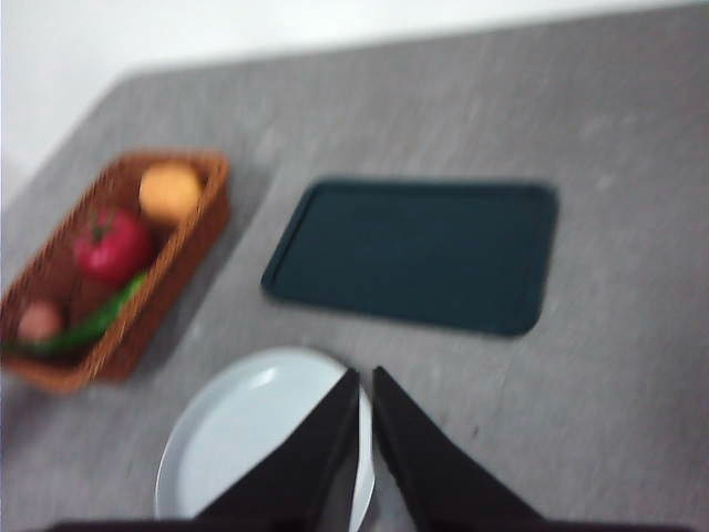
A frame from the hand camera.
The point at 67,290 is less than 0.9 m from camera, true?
yes
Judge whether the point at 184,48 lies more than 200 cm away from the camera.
no
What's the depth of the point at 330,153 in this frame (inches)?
23.5 in
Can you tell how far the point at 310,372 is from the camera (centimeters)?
42.1 cm
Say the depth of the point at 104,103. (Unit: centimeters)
88.0 cm
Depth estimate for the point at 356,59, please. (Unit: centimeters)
69.7 cm
